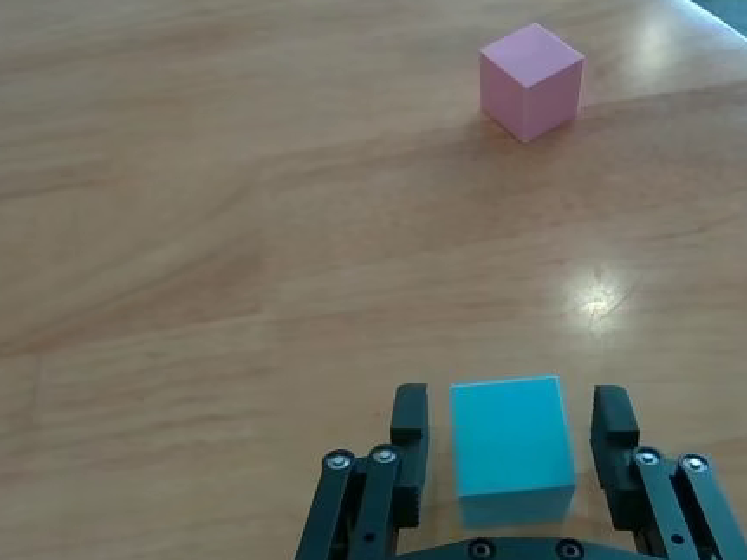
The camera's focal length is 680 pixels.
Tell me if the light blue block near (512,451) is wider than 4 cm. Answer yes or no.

no

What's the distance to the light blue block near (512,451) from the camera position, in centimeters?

approx. 17.2 cm

